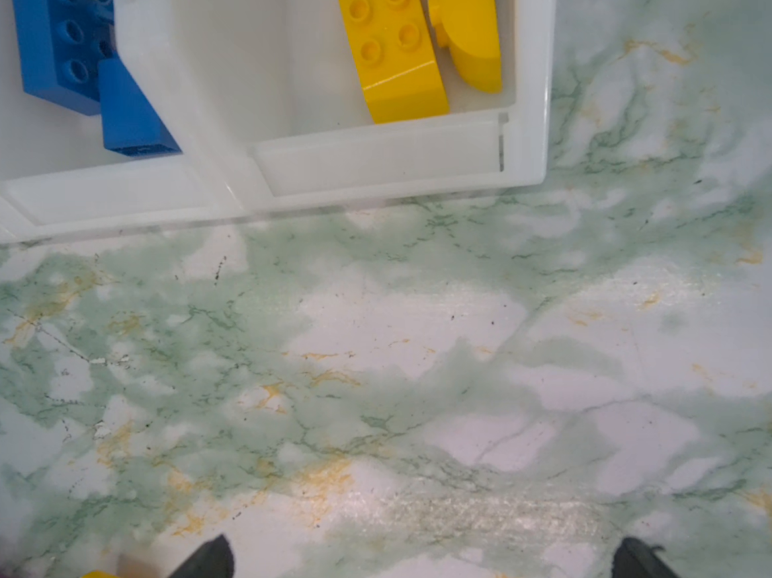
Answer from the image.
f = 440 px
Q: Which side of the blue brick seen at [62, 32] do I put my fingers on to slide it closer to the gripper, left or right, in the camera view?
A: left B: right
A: A
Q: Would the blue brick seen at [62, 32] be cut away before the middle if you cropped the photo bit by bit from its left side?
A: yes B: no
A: A
